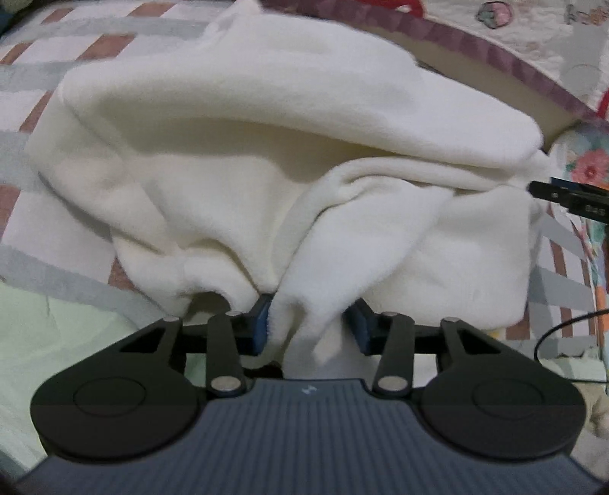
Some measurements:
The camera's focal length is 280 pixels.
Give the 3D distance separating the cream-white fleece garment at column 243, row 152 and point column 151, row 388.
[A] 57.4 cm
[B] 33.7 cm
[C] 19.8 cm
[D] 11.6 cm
D
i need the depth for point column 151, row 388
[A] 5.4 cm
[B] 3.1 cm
A
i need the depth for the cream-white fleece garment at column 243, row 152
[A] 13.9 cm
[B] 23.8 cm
A
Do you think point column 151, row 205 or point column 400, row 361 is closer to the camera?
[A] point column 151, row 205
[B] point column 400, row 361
B
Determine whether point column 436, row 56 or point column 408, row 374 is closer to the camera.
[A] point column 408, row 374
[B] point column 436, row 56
A
